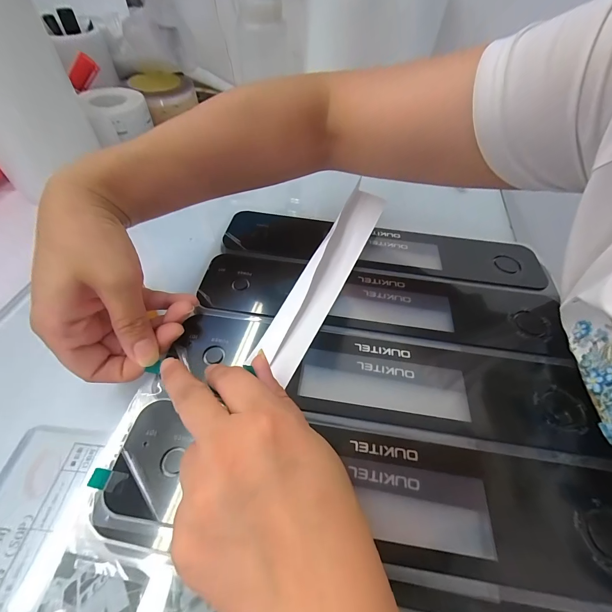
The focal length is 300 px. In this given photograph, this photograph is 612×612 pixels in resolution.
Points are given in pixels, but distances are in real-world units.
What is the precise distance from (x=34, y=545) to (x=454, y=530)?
0.815 feet

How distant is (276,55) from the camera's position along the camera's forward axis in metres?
0.48

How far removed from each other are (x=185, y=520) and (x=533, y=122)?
0.916 feet

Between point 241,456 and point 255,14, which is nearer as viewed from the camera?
point 241,456

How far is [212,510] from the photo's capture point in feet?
0.40

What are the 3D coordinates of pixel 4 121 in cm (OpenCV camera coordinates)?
(-34.4, -21.1, 34.3)

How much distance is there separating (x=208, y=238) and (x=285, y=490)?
297mm

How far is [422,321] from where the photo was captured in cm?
25.0

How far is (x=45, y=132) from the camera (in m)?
0.38

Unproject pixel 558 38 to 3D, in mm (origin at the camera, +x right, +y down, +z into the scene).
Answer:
(140, -148, 166)

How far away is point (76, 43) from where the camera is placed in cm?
44.5

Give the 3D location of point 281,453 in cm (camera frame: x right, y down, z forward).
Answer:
(-1.1, 6.5, 13.2)

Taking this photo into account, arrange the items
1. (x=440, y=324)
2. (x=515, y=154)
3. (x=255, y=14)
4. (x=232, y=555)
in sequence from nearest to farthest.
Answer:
1. (x=232, y=555)
2. (x=515, y=154)
3. (x=440, y=324)
4. (x=255, y=14)

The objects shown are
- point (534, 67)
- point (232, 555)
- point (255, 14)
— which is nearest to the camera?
point (232, 555)

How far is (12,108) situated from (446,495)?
0.56 metres

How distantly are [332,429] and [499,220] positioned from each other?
1.147 ft

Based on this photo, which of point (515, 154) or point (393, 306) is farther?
point (393, 306)

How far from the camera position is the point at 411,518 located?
0.555ft

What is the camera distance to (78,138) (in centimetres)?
40.7

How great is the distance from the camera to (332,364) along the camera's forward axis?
0.23m

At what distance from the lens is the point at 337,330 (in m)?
0.24

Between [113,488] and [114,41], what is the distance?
624 millimetres
